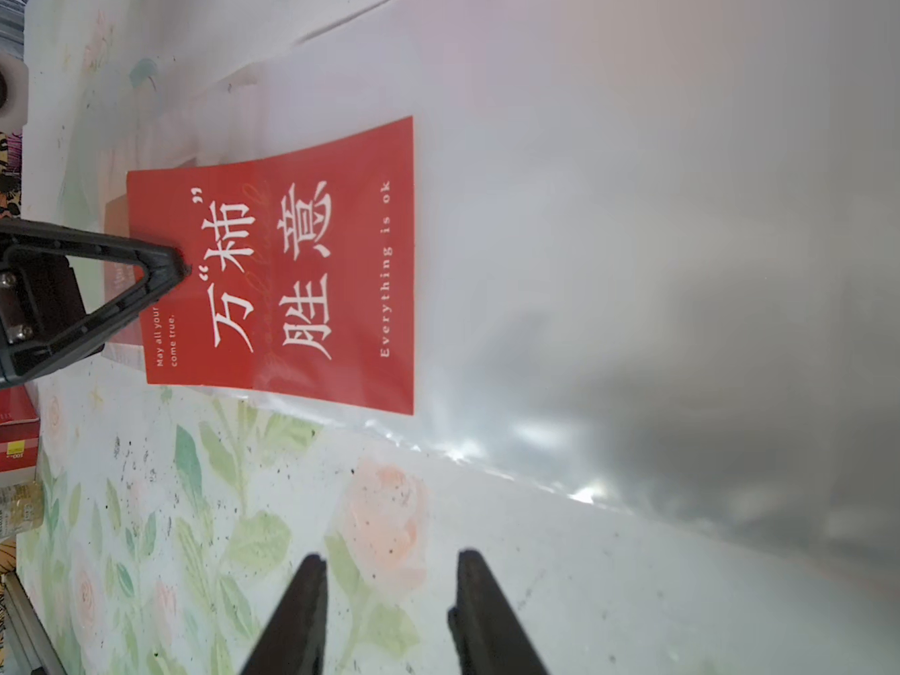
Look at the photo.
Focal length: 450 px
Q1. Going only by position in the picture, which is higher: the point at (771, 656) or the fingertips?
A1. The fingertips.

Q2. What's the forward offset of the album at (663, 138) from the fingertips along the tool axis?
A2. 5.7 cm.

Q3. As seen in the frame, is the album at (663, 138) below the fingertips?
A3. No.

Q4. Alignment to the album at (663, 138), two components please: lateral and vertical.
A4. Right: 6.8 cm; up: 7.4 cm.

